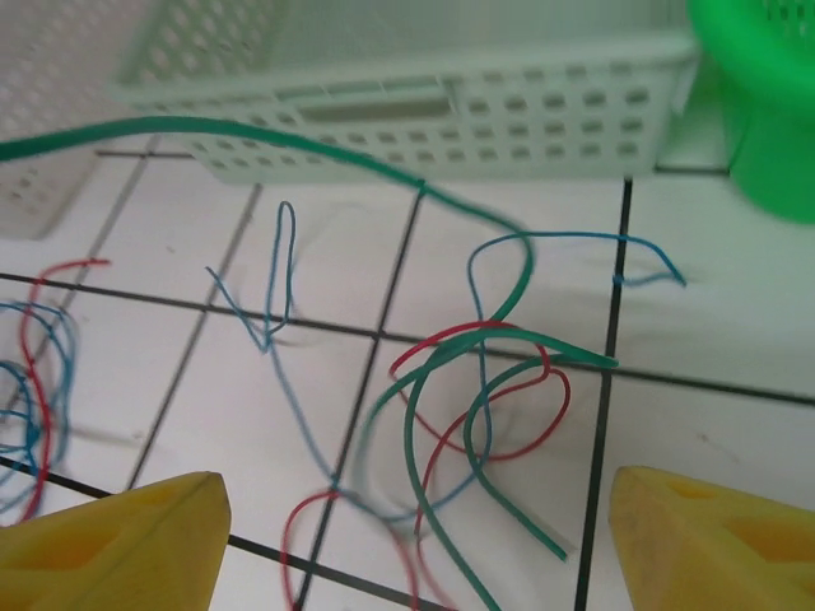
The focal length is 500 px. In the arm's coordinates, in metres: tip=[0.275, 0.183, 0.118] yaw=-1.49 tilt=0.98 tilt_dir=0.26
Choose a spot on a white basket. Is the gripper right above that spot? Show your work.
White basket: at (439, 88)
Where the gripper would land: (492, 535)
Error right in the image ≈ 0.003 m
Error up in the image ≈ 0.147 m
Image right, in the arm's axes = (cos(yaw), sin(yaw)) = (cos(-1.49), sin(-1.49)) = (0.081, -0.997)
Image up, in the arm's axes = (-sin(yaw), cos(yaw)) = (0.997, 0.081)
Move = error right × image right + error up × image up = 0.003 × (0.081, -0.997) + 0.147 × (0.997, 0.081) = (0.147, 0.009) m
Goal = tip + move = (0.275, 0.183) + (0.147, 0.009) = (0.422, 0.192) m
Distance to move = √(0.147² + 0.009²) = 0.147 m
Lined up (within 0.02 m)? 0.147 ≥ 0.02, so no
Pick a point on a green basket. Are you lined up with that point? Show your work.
Green basket: at (759, 41)
Where the gripper would land: (492, 535)
Error right in the image ≈ 0.091 m
Error up in the image ≈ 0.108 m
Image right, in the arm's axes = (cos(yaw), sin(yaw)) = (cos(-1.49), sin(-1.49)) = (0.081, -0.997)
Image up, in the arm's axes = (-sin(yaw), cos(yaw)) = (0.997, 0.081)
Move = error right × image right + error up × image up = 0.091 × (0.081, -0.997) + 0.108 × (0.997, 0.081) = (0.115, -0.082) m
Goal = tip + move = (0.275, 0.183) + (0.115, -0.082) = (0.390, 0.101) m
Distance to move = √(0.115² + (-0.082)²) = 0.141 m
Lined up (within 0.02 m)? 0.141 ≥ 0.02, so no
